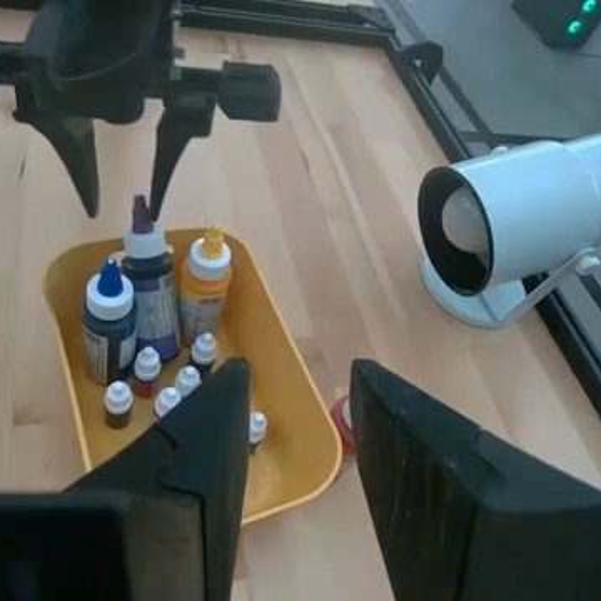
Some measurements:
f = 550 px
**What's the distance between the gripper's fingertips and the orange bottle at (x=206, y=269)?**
26.0 centimetres.

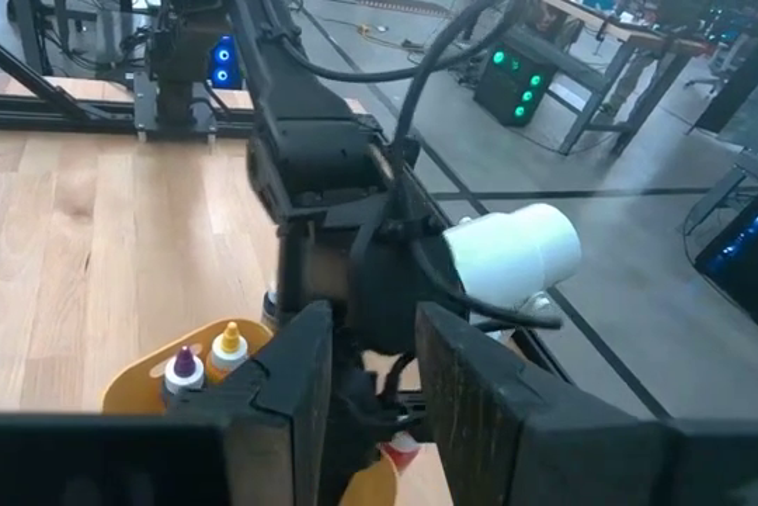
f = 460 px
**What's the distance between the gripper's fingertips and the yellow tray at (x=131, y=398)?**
31.3 centimetres.

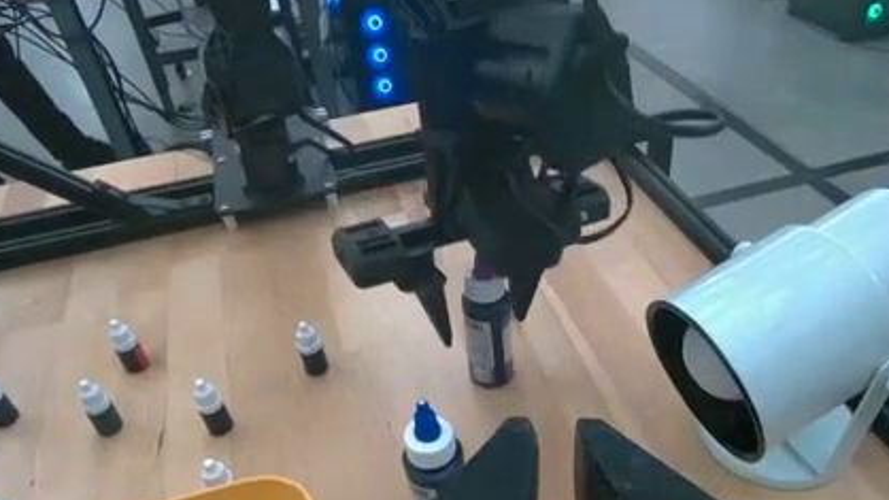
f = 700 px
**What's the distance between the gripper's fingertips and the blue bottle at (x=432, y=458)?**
27.3 centimetres.

